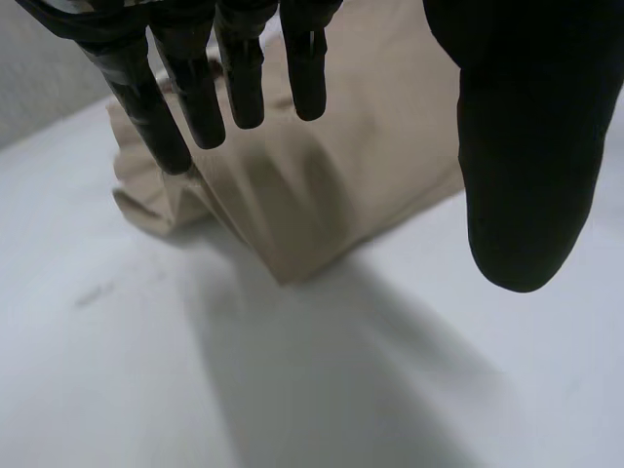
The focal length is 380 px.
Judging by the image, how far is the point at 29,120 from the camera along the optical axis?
0.649 meters

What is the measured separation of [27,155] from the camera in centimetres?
59.6

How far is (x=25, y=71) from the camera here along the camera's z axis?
616mm

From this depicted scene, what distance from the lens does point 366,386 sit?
0.647 feet

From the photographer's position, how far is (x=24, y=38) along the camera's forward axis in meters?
0.597

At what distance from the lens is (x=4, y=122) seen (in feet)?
2.082

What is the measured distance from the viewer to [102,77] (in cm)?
66.6

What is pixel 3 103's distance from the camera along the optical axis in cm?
62.3
